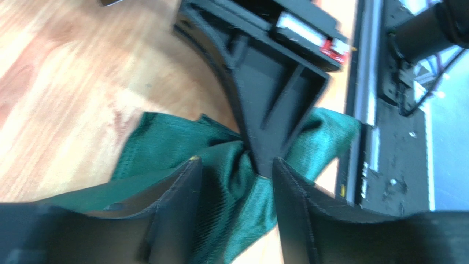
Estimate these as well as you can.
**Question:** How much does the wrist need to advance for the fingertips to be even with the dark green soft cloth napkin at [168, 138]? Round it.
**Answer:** 1 inch

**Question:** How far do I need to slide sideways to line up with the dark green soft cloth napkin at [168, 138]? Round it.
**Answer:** left by 2 inches

